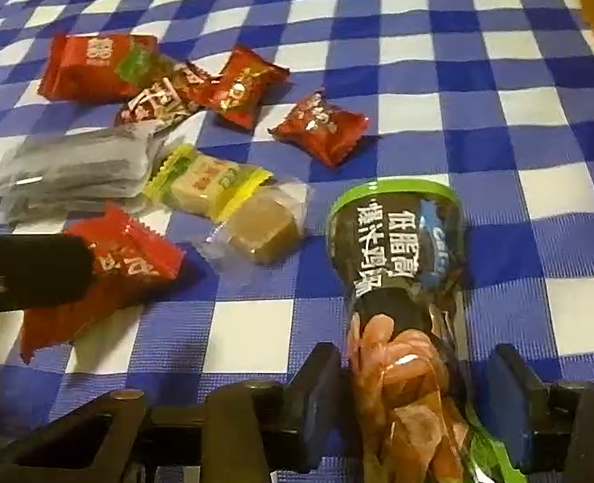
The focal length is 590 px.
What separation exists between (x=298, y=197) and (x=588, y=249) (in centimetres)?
11.0

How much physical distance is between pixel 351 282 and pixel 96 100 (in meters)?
0.205

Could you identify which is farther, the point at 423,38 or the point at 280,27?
the point at 280,27

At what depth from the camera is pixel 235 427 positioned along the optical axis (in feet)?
0.277

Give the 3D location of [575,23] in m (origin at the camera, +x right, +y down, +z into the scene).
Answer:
(0.151, -0.122, 0.292)

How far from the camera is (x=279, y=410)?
0.097 m

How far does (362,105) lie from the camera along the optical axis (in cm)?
26.8

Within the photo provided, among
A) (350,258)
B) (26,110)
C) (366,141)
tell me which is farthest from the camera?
(26,110)

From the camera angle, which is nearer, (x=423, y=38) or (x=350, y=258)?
(x=350, y=258)

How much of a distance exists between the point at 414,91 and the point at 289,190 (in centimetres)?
8.2

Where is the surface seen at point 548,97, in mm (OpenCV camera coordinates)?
(113, -66, 251)

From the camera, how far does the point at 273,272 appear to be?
211 mm

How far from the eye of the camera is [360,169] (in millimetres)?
239

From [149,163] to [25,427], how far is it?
11.8 centimetres

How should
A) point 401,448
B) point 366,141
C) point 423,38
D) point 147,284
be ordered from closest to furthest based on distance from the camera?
point 401,448
point 147,284
point 366,141
point 423,38

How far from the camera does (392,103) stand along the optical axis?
0.266 m

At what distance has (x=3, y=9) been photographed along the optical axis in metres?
0.454

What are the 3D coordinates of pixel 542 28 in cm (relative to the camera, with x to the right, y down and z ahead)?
(13.1, -11.6, 29.3)

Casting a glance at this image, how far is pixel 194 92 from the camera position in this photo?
0.287 meters

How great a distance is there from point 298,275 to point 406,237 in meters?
0.044

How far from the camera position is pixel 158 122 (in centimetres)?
26.7

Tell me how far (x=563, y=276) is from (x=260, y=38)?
0.726 feet

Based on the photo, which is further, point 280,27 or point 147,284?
point 280,27
